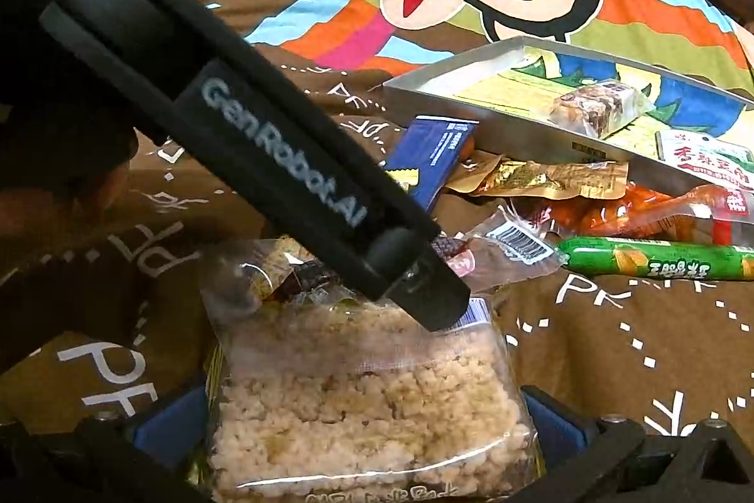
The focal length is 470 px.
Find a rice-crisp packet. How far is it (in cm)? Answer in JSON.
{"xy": [367, 411], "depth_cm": 12.0}
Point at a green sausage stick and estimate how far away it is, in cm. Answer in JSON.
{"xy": [669, 265], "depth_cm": 19.1}
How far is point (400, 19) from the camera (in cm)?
52.7
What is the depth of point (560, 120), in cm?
30.9
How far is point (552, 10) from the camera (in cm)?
51.2
